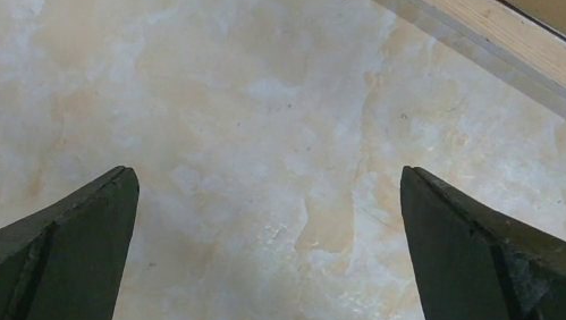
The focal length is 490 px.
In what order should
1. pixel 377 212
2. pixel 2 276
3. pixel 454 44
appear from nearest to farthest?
pixel 2 276
pixel 454 44
pixel 377 212

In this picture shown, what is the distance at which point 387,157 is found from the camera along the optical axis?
24.9 centimetres

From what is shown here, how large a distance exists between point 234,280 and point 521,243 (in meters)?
0.203

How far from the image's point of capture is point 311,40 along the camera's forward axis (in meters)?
0.243

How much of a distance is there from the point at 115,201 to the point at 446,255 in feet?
0.271

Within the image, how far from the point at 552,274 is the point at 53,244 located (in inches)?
3.35

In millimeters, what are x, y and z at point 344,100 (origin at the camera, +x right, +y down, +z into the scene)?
(31, -30, 246)

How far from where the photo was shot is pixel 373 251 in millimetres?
259

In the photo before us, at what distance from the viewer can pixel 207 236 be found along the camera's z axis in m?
0.271

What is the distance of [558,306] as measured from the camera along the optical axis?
0.071 meters

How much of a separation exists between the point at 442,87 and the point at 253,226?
0.120 m

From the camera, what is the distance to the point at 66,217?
3.95 inches

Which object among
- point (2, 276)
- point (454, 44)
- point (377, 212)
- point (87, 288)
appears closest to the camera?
point (2, 276)

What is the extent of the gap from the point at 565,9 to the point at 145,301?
0.261 meters

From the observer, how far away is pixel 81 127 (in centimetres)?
27.0

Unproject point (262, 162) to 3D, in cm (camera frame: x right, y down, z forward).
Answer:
(-1.1, 0.1, 25.9)

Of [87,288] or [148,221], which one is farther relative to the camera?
[148,221]

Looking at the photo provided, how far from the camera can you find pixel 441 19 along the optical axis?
0.758 ft

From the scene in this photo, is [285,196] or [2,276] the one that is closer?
[2,276]

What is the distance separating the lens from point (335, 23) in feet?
0.787

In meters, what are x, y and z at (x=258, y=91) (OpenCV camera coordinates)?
(-0.013, -0.036, 0.252)

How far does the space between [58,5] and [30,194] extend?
0.362 ft

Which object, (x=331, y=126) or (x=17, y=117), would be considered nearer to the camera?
(x=331, y=126)
